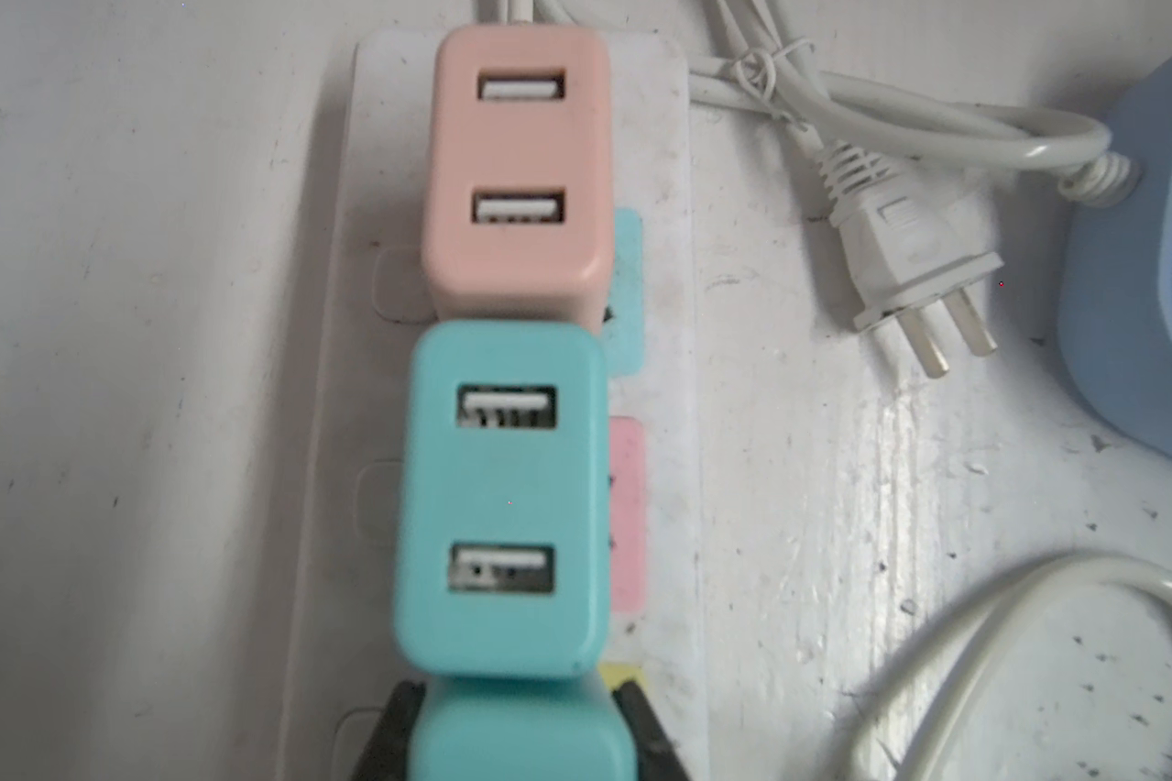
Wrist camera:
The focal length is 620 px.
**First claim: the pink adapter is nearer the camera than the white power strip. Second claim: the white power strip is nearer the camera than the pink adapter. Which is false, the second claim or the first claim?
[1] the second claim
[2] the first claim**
[1]

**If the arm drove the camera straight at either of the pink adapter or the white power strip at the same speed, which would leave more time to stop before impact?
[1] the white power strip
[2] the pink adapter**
[1]

